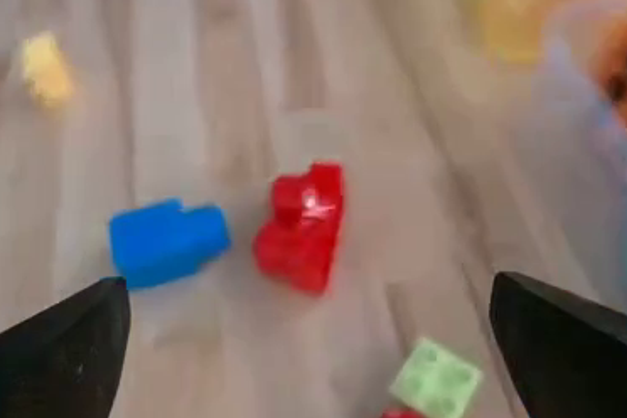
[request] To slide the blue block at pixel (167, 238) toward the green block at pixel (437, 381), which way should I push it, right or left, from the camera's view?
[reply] Right.
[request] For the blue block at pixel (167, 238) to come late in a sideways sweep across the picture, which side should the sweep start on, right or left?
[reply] Right.
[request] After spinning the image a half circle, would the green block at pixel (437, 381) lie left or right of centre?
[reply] Left.
